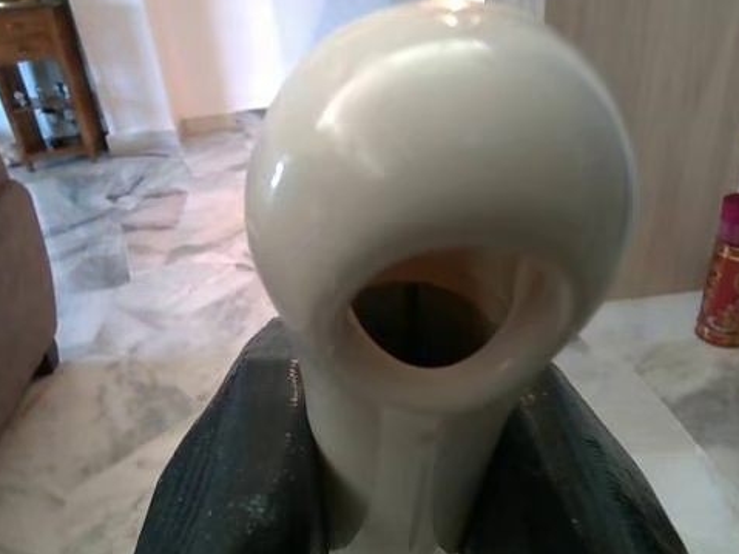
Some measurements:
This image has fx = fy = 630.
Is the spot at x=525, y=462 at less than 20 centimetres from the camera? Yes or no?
Yes
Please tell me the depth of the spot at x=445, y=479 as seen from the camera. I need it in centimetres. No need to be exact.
The depth is 6 centimetres.
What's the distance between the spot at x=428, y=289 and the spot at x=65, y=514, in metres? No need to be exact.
Around 1.22 metres, point to point.
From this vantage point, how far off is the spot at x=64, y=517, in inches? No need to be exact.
Somewhere near 42 inches.
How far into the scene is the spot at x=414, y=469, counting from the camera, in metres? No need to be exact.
About 0.06 metres.
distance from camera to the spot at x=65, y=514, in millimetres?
The camera is 1071 millimetres from the spot at x=65, y=514.
